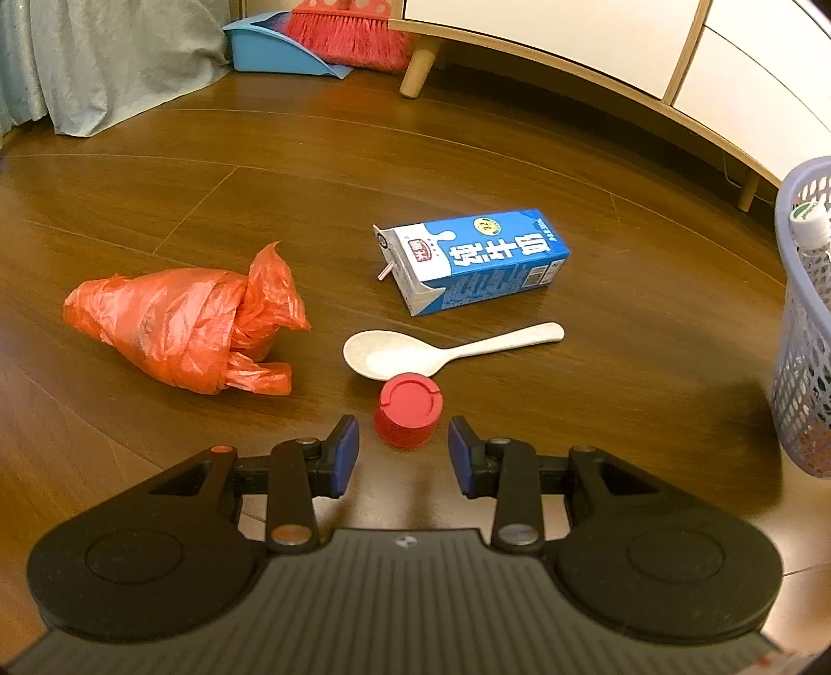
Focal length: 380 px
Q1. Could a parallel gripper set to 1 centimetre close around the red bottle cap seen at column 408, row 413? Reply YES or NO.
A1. NO.

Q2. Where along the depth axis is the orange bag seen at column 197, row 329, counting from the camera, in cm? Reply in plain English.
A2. Measured from the camera, the orange bag seen at column 197, row 329 is 16.9 centimetres away.

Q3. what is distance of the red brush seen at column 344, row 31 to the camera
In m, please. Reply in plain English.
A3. The estimated depth of the red brush seen at column 344, row 31 from the camera is 0.526 metres.

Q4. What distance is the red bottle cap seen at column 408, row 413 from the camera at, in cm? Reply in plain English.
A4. Measured from the camera, the red bottle cap seen at column 408, row 413 is 18.7 centimetres away.

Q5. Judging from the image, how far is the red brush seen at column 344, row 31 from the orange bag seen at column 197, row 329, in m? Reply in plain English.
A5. The distance of the red brush seen at column 344, row 31 from the orange bag seen at column 197, row 329 is about 0.642 metres.

